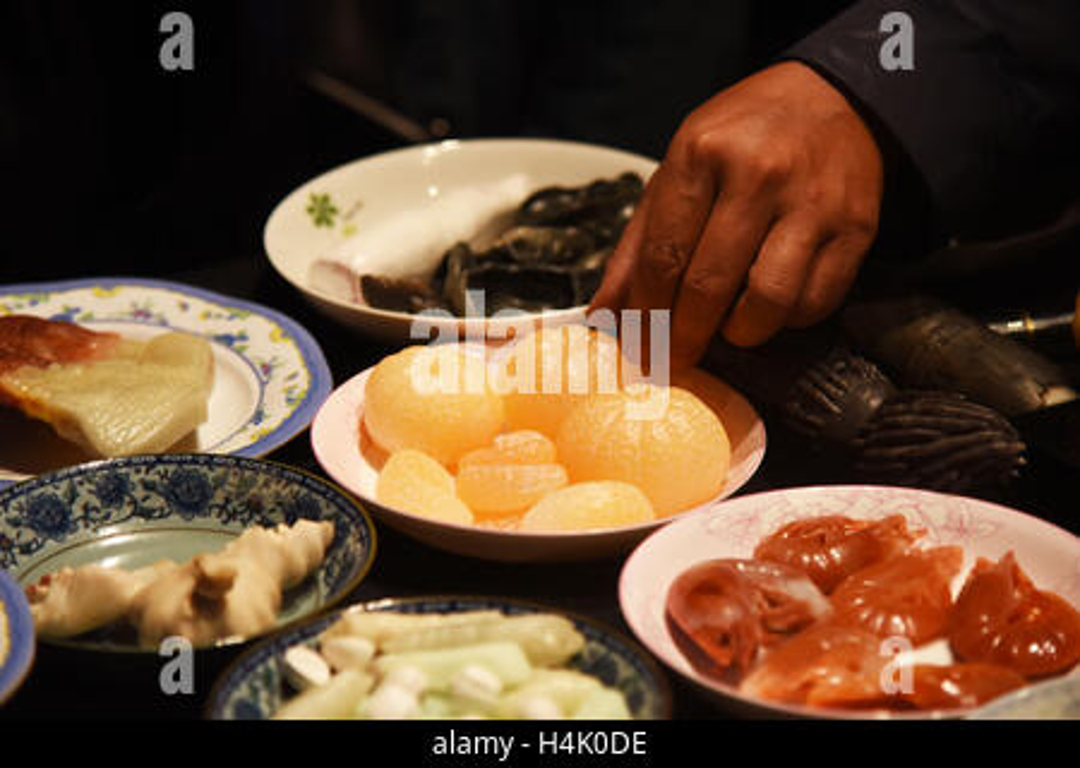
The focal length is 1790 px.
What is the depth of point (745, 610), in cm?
63.8
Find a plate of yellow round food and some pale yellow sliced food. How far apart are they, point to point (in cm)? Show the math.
Plate of yellow round food: at (534, 447), depth ≈ 73.8 cm
Pale yellow sliced food: at (589, 507), depth ≈ 68.7 cm
Gap in the image plane ≈ 3.0 cm
Depth gap = 73.8 − 68.7 = 5.1 cm
Straight-line distance = √(gap in the image plane² + depth gap²) = √(3.0² + 5.1²) = 5.9 cm
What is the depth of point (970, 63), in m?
0.86
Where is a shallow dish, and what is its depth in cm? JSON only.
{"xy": [596, 656], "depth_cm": 61.5}
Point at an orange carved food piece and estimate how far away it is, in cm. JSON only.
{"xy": [836, 546], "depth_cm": 68.7}
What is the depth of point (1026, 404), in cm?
74.2
